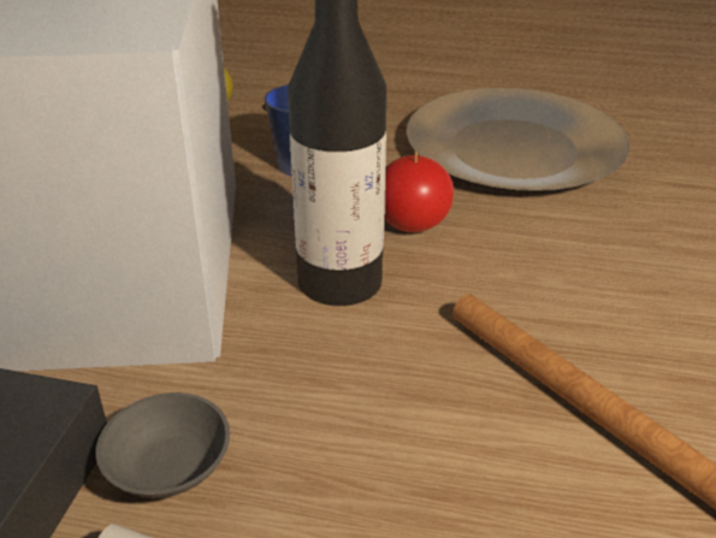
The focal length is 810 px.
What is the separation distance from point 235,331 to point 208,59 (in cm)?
22.3

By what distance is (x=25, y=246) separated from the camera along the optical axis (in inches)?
22.14

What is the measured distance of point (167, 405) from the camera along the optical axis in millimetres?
576

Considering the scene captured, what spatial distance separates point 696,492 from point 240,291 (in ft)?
1.29

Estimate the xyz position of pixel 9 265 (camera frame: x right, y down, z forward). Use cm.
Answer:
(-24.8, -0.3, 57.1)

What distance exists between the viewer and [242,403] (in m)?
0.60

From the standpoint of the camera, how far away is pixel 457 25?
1.24 m

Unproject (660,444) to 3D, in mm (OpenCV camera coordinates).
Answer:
(202, 117, 544)

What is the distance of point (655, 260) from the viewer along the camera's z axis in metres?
0.75

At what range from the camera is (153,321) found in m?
0.61

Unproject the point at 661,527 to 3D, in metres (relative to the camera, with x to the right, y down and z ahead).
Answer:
(0.193, 0.165, 0.520)

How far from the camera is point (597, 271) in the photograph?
0.74m

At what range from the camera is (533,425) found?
1.929 ft

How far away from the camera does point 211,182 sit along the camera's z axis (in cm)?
63.2

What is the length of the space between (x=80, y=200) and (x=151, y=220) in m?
0.05
